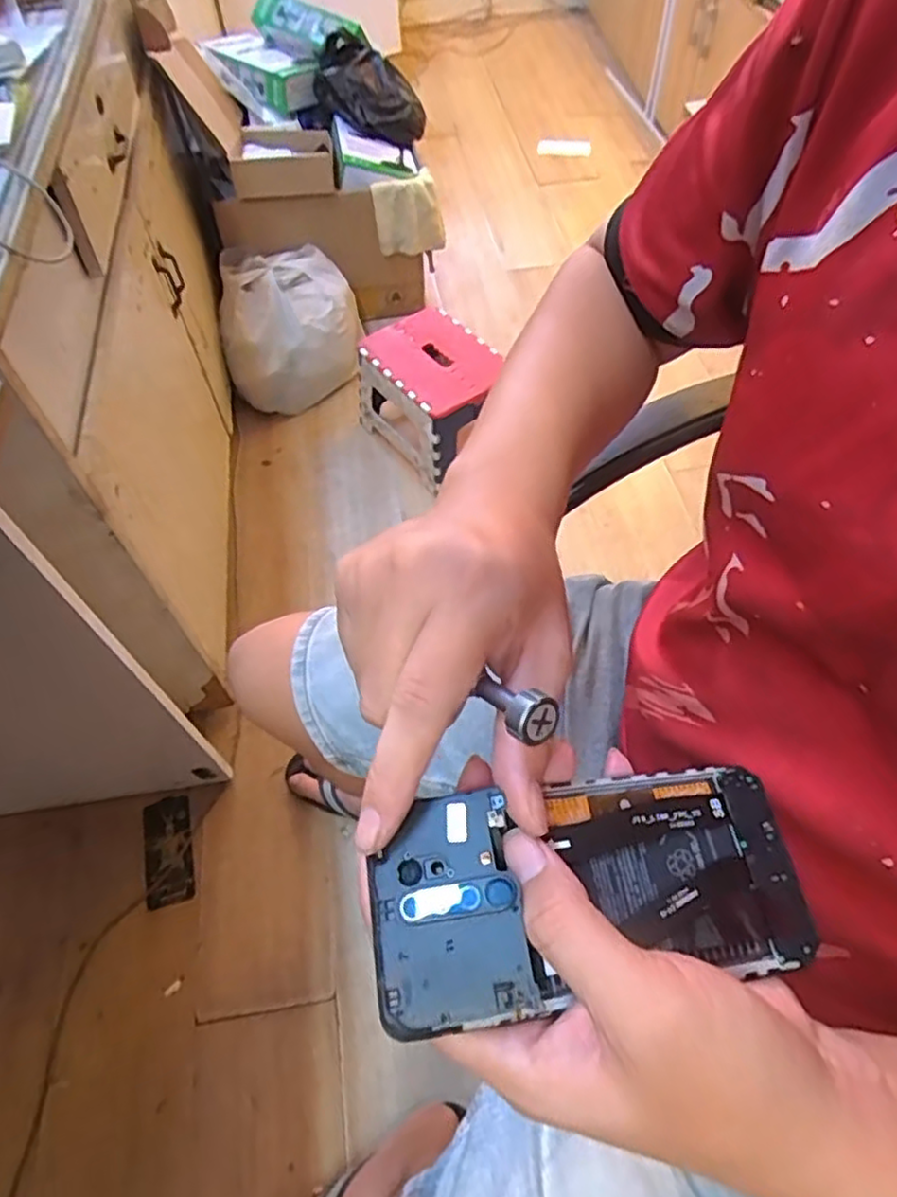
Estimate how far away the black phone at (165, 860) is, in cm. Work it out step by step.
Opposite edges: (166, 796), (170, 906)
Real size across the line of sight ≈ 16.8 cm
Apparent size = √((170 - 166)² + (906 - 796)²) = 110 px
Focal length ≈ 680 px
Depth = focal length × real size / apparent size = 680 × 16.8 / 110 = 103.9 cm
